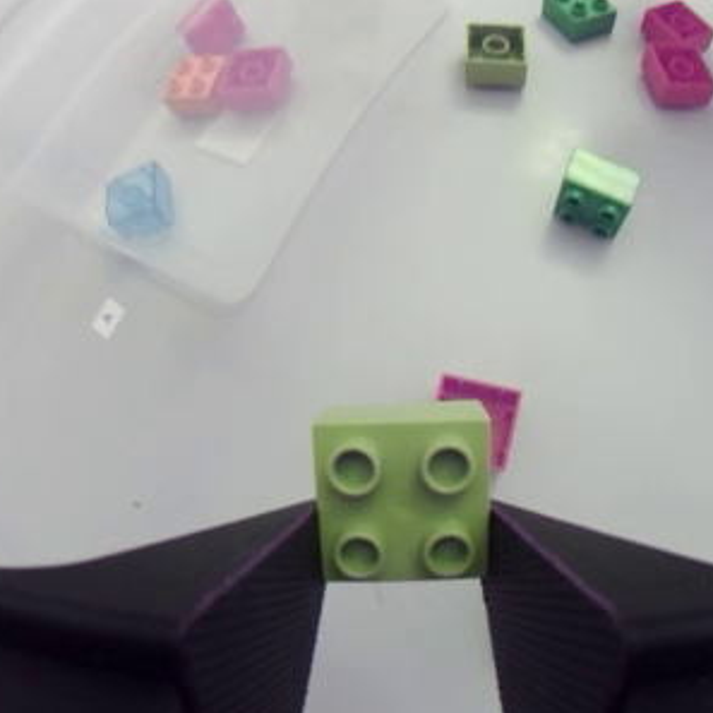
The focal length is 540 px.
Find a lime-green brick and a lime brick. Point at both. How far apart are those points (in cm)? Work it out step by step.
Lime-green brick: pixel (402, 454), depth ≈ 9.5 cm
Lime brick: pixel (498, 39), depth ≈ 24.3 cm
Gap across the image ≈ 19.2 cm
Depth gap = 24.3 - 9.5 = 14.8 cm
Total distance = √(gap across the image² + depth gap²) = √(19.2² + 14.8²) = 24.2 cm
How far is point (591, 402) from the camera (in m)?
0.22
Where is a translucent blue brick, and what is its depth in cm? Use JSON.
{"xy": [140, 207], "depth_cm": 24.2}
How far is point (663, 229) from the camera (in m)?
0.23
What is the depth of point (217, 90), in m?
0.26
